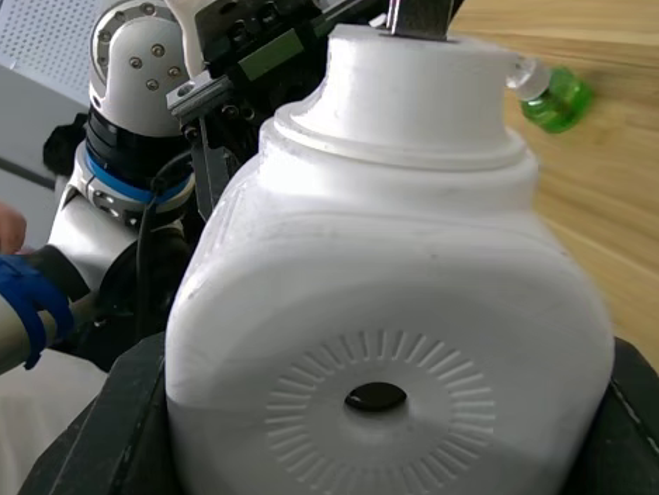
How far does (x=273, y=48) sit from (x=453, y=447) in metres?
0.131

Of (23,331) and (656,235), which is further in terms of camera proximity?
(656,235)

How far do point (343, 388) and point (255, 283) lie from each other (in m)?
0.019

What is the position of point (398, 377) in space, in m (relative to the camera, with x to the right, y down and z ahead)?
(0.009, 0.017, 0.069)

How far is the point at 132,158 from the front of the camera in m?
0.273

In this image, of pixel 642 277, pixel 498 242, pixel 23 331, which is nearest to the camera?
pixel 498 242

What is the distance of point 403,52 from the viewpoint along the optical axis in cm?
6.2

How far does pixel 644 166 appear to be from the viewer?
0.391 metres

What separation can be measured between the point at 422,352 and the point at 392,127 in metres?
0.027

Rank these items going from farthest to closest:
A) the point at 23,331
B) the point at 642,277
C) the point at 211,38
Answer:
the point at 642,277 → the point at 23,331 → the point at 211,38

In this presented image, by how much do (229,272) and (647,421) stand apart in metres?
0.052

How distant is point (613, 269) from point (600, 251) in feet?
0.062

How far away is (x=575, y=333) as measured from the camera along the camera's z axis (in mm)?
66

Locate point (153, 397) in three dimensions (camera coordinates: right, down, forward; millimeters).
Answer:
(-23, 20, 70)

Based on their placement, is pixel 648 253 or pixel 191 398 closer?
pixel 191 398

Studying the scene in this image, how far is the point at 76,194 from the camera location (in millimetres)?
299

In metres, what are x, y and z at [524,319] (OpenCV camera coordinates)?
(0.023, 0.009, 0.064)

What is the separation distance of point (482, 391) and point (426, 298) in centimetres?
1.6

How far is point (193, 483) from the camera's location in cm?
7.4

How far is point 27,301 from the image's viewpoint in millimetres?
276

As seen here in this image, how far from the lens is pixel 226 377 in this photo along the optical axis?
0.067m

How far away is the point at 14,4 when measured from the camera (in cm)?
112.8

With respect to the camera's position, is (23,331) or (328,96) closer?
(328,96)
